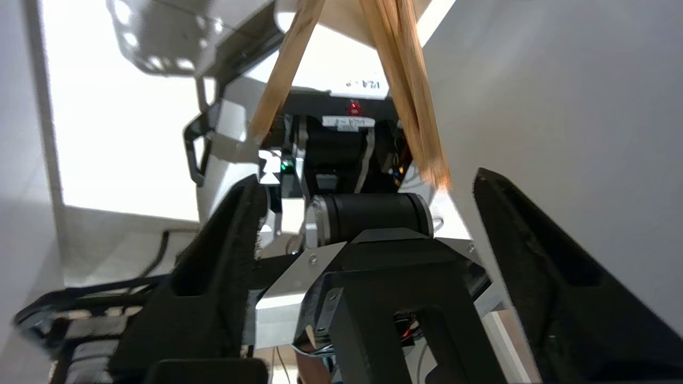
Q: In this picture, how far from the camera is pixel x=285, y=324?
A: around 41.8 centimeters
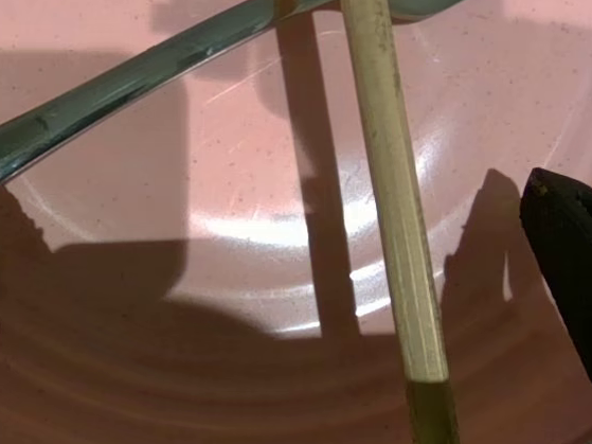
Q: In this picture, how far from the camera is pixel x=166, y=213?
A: around 13.3 centimeters
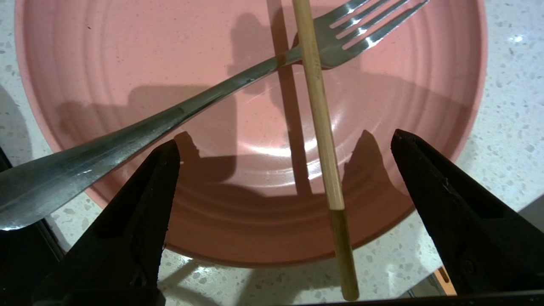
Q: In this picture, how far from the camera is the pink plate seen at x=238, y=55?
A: around 14.1 centimeters
